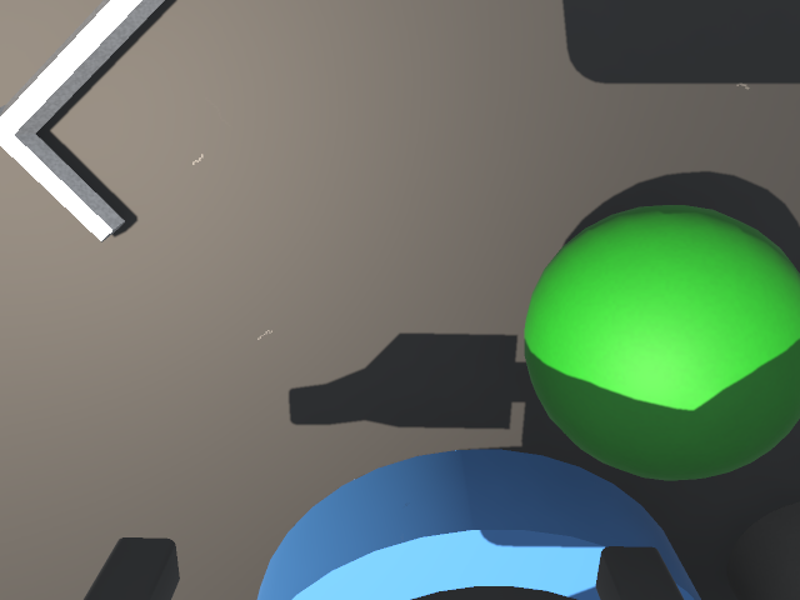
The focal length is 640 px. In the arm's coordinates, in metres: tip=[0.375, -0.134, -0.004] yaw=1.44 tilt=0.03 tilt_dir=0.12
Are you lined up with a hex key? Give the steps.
Hex key: pixel (55, 94)
Going straight down, the gripper lands at: (390, 416)
Offset right in the picture ≈ -0.055 m
Offset up in the picture ≈ 0.061 m
Picture right, in the arm's axes = (cos(yaw), sin(yaw)) = (cos(1.44), sin(1.44)) = (0.130, 0.991)
Picture up, in the arm's axes = (-sin(yaw), cos(yaw)) = (-0.991, 0.130)
Move = offset right · picture right + offset up · picture up = -0.055 · (0.130, 0.991) + 0.061 · (-0.991, 0.130) = (-0.068, -0.047) m
Target = tip + move = (0.375, -0.134) + (-0.068, -0.047) = (0.307, -0.181) m
Distance to move = √((-0.068)² + (-0.047)²) = 0.083 m
Lined up (within 0.02 m)? 0.083 ≥ 0.02, so no
